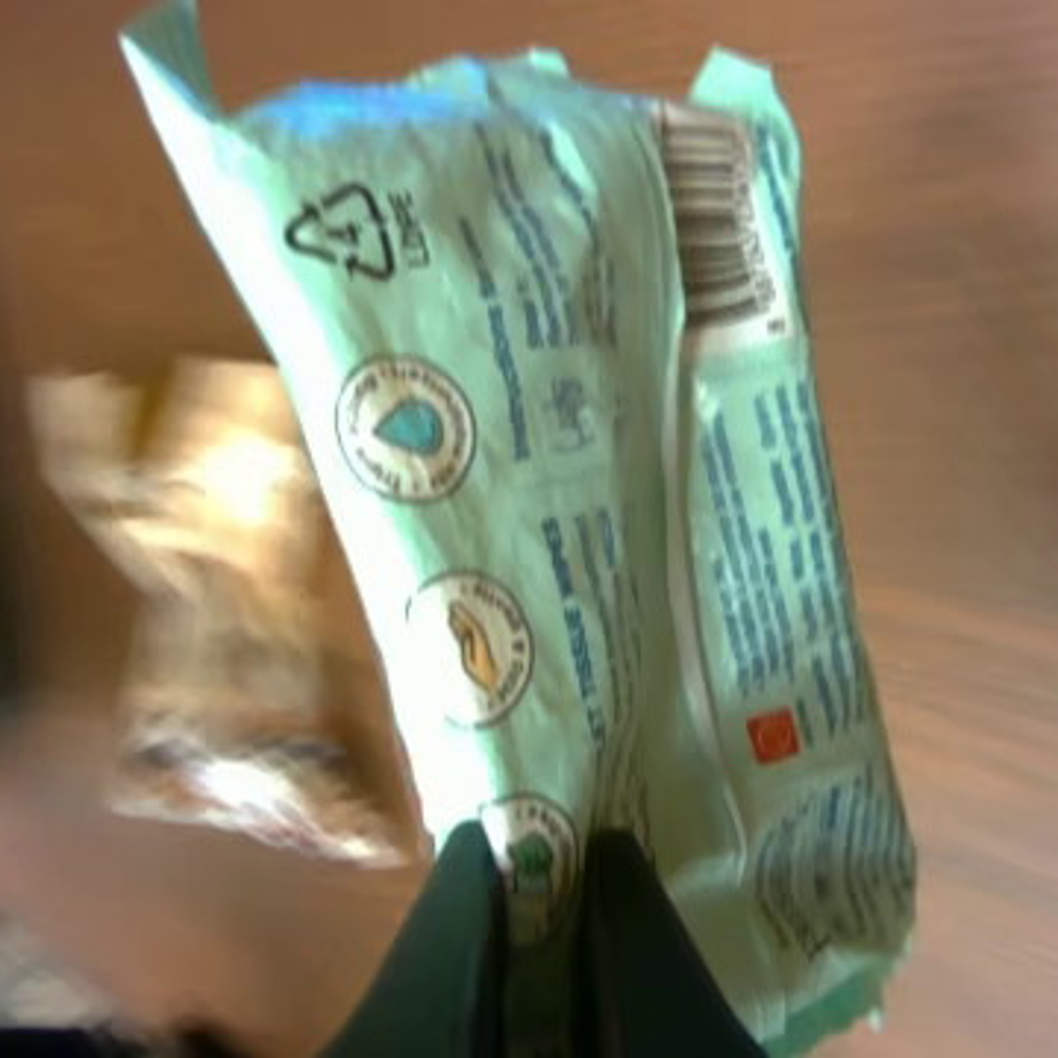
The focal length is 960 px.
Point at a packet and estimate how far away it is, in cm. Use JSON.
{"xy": [180, 474], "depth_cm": 36.8}
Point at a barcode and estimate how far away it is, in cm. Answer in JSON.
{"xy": [703, 148], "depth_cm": 10.1}
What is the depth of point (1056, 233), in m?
0.213
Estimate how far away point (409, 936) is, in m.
0.070
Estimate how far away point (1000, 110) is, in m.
0.213
